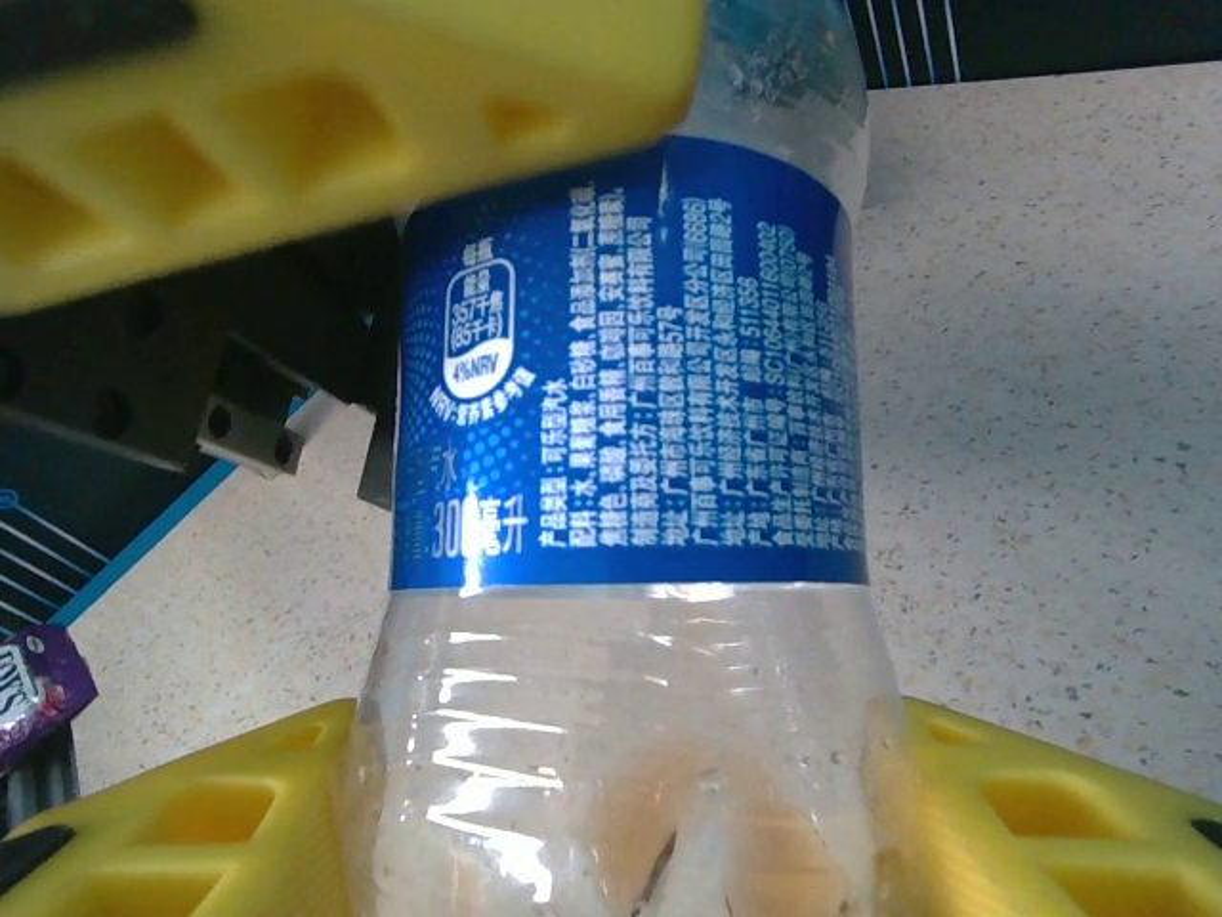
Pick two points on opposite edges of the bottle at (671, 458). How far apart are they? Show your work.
True size: about 5.1 cm
Edges: (398, 458), (858, 458)
Size in the image = 858 - 398 = 460 px
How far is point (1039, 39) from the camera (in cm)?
45.0
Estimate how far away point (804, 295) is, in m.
0.08
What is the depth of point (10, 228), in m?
0.06
